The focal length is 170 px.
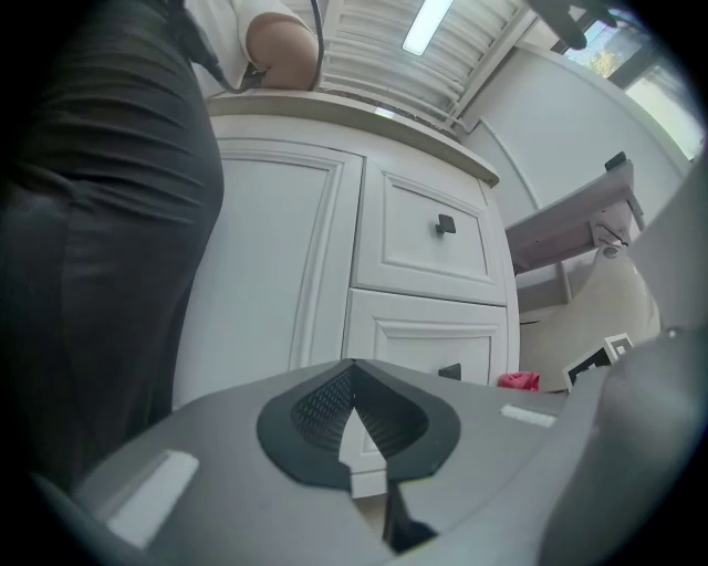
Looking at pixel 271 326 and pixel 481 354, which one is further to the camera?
pixel 481 354

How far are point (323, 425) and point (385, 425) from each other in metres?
0.033

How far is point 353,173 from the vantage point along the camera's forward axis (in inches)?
8.90

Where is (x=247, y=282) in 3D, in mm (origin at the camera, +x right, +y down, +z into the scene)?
(-114, 2, 160)

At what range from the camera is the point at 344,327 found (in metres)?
0.169

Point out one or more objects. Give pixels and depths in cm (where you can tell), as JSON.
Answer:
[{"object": "drawers", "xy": [426, 236], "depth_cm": 23.1}, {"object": "cloth", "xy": [518, 380]}]

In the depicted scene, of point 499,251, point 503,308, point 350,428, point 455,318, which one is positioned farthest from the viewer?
point 499,251

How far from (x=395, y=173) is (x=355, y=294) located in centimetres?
21.8

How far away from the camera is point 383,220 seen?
8.51 inches

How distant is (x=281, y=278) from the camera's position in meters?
0.170

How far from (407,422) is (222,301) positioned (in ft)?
0.624

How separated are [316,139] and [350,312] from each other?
0.936 ft

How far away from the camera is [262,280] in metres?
0.165

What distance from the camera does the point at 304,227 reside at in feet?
0.625

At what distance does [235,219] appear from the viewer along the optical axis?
173 millimetres

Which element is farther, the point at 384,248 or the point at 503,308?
the point at 503,308

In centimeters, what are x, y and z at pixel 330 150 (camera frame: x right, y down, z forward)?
(-3.9, -21.1, 22.9)

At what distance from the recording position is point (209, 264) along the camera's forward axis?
154 millimetres
